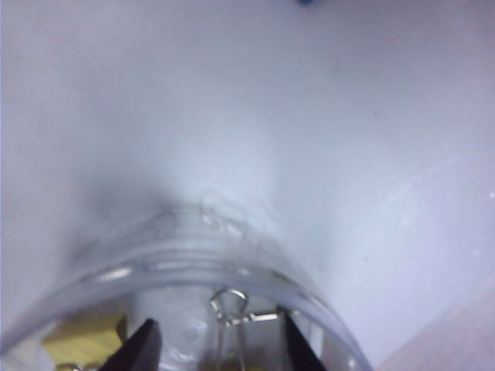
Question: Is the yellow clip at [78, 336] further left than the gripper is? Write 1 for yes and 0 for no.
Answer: 1

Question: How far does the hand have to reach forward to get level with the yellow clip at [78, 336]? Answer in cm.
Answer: 0.9 centimetres.

